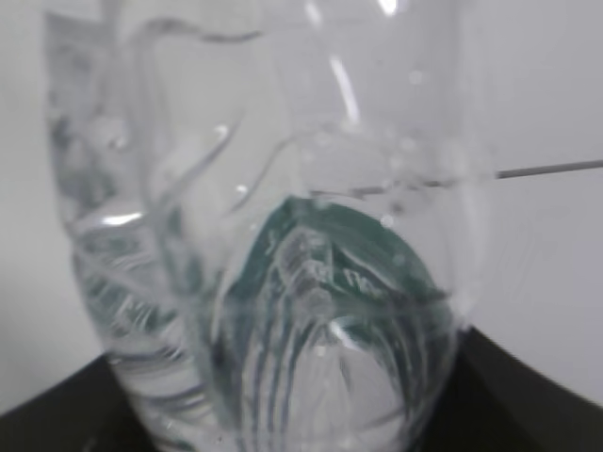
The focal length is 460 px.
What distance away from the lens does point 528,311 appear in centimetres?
26.8

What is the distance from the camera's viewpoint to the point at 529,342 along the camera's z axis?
0.887 feet

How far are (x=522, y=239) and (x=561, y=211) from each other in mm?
25

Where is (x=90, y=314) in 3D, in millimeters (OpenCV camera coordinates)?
(-124, 62, 272)

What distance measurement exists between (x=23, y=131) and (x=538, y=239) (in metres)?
0.286

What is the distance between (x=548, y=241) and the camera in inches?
10.30

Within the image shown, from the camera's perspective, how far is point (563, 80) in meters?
0.254

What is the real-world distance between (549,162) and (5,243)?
286 millimetres

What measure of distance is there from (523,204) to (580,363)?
3.81 inches

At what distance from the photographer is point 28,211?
24.0 centimetres

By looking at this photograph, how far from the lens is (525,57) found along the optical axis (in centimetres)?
25.8

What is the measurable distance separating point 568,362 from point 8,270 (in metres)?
0.302

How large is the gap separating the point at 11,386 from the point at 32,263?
0.195 ft

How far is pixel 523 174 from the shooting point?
266 millimetres

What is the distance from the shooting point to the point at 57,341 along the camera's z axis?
0.248 meters

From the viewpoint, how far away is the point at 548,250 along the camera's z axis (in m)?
0.262

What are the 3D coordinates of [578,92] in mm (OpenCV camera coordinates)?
(149, -63, 252)

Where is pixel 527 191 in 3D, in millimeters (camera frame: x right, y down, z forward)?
(127, -10, 265)
